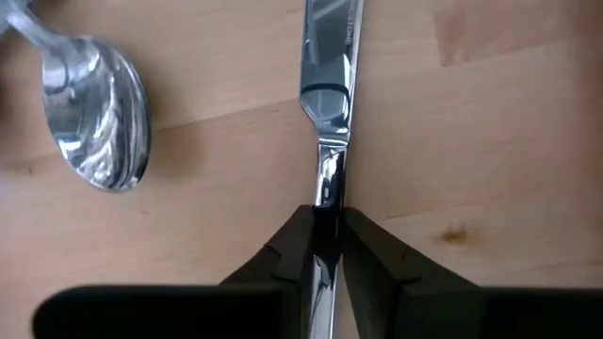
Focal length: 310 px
Question: If the robot must leave behind whichever item appears nearer the bottom of the photo, which of the knife at x=334, y=15 or the spoon at x=95, y=98 does it take?
Answer: the knife

Question: If you trim the photo inward from its right edge, which gets cut off first, the spoon at x=95, y=98 or the knife at x=334, y=15?
Answer: the knife

Question: On a slide of this picture viewed from its reverse side, which way from the spoon at x=95, y=98 is the knife at x=334, y=15, right or left?
Answer: left

